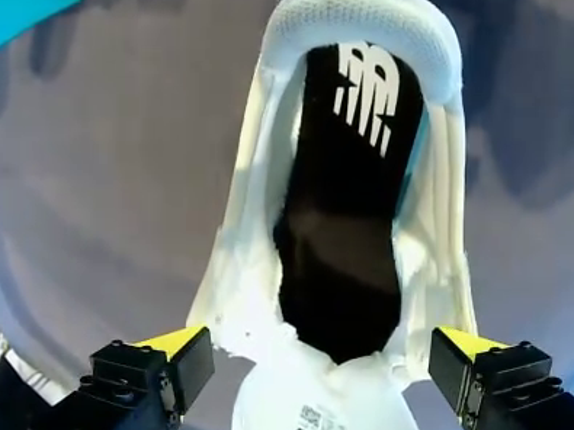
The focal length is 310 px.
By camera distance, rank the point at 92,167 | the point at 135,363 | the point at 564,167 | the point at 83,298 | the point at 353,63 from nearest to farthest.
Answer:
1. the point at 135,363
2. the point at 353,63
3. the point at 564,167
4. the point at 92,167
5. the point at 83,298

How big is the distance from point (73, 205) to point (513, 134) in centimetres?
35.2

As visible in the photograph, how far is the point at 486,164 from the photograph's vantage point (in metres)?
0.162

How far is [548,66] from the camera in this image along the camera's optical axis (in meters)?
0.123

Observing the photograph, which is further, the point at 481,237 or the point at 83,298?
the point at 83,298

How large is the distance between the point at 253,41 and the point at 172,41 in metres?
0.054

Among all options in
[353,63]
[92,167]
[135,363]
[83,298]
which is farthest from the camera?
[83,298]

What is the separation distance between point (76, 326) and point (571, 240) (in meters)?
0.564

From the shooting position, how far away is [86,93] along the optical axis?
0.602 feet

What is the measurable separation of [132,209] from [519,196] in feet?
0.939

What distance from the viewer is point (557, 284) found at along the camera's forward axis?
0.619 ft

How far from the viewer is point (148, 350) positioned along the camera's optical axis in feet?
0.262

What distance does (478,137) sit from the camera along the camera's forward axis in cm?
15.6

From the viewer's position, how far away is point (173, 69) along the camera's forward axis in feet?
0.554

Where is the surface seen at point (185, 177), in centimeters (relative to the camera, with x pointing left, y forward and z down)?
(7.0, 20.1, -2.5)

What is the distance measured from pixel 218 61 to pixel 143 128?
0.071 m

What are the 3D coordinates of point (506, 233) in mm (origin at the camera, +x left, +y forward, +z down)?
(-157, 179, 13)

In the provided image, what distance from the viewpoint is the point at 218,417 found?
0.360m

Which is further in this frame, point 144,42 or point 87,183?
point 87,183

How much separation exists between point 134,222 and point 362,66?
0.663ft

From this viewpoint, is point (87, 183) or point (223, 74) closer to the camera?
point (223, 74)

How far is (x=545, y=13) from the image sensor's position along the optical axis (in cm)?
10.8

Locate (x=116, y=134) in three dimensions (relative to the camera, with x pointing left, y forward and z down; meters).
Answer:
(0.126, 0.194, -0.058)
